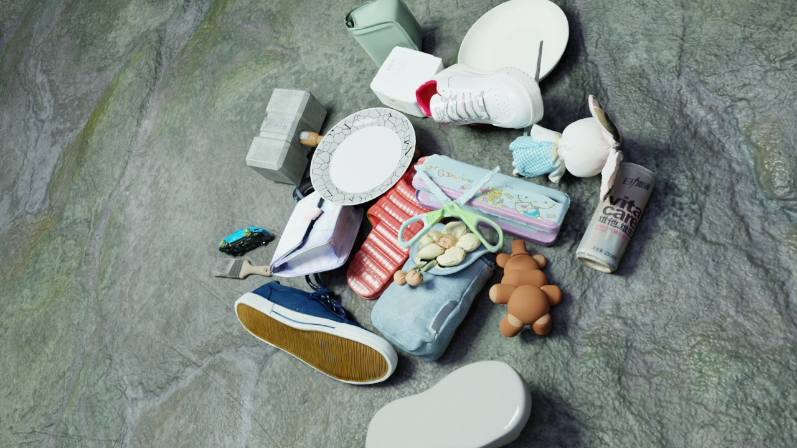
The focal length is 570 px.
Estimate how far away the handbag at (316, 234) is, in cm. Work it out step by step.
Edges: (315, 190), (281, 277)
Actual span ≈ 15.0 cm
Apparent span = √((315 − 281)² + (277 − 190)²) = 93 px
Depth = focal length × actual span ÷ apparent span = 570 × 15.0 ÷ 93 = 91.9 cm
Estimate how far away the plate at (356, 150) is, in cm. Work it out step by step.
Edges: (311, 157), (413, 157)
Actual span ≈ 16.6 cm
Apparent span = 413 − 311 = 102 px
Depth = focal length × actual span ÷ apparent span = 570 × 16.6 ÷ 102 = 92.8 cm
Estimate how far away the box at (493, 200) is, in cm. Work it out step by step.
Edges: (415, 175), (562, 223)
Actual span ≈ 21.8 cm
Apparent span = √((562 − 415)² + (223 − 175)²) = 155 px
Depth = focal length × actual span ÷ apparent span = 570 × 21.8 ÷ 155 = 80.2 cm
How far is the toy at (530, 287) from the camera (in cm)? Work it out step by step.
Edges: (517, 239), (517, 335)
Actual span ≈ 12.8 cm
Apparent span = 335 − 239 = 96 px
Depth = focal length × actual span ÷ apparent span = 570 × 12.8 ÷ 96 = 76.0 cm
